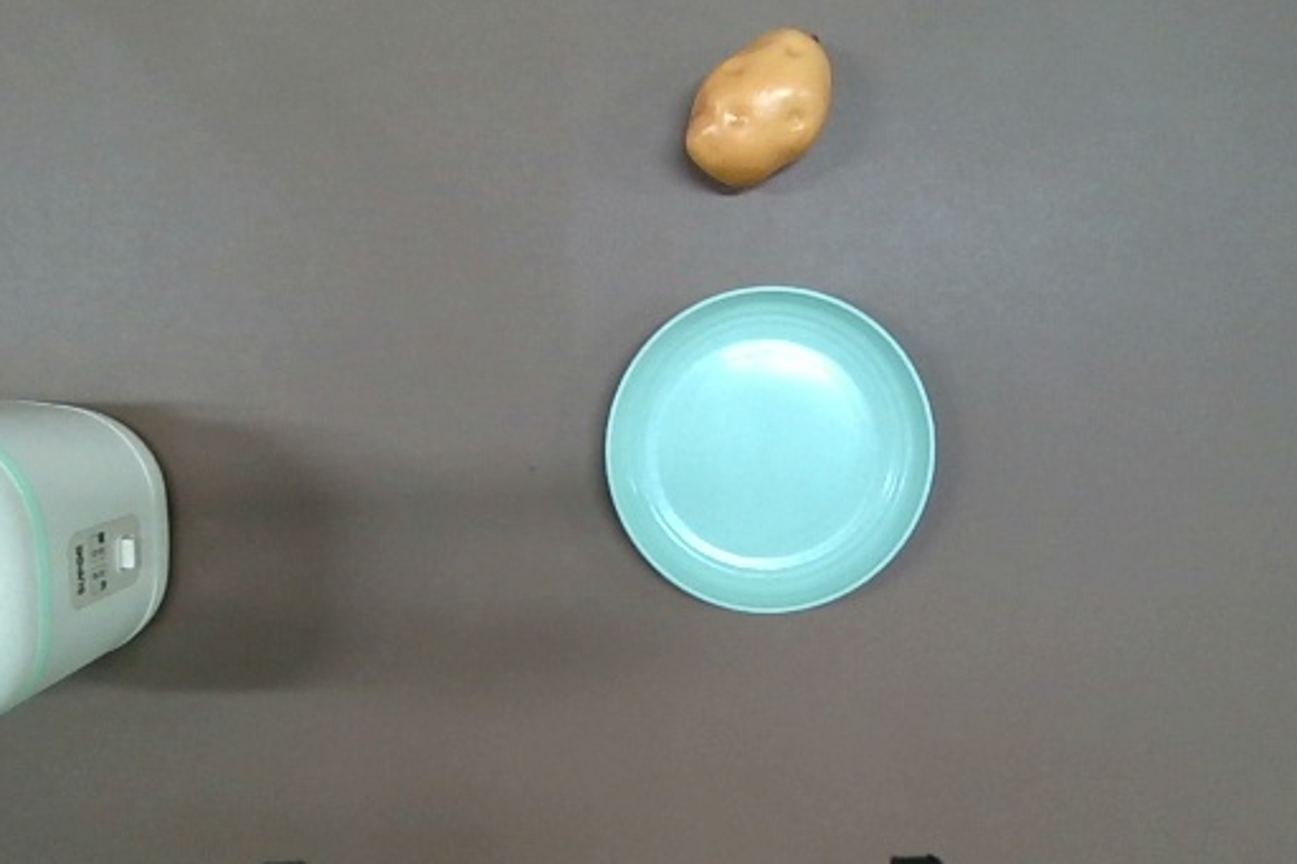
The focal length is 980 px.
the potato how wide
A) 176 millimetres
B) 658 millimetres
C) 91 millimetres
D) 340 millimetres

C

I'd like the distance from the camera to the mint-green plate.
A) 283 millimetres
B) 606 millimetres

B

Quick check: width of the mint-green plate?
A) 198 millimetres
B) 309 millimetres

A

